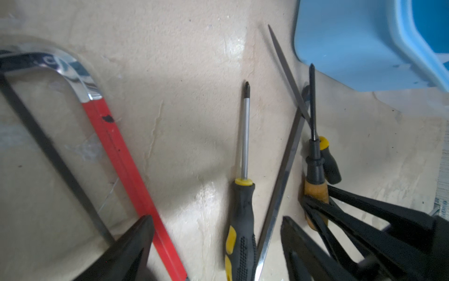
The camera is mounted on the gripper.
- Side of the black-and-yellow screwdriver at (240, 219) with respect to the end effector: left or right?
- right
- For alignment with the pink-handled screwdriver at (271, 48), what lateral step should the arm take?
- pink-handled screwdriver not found
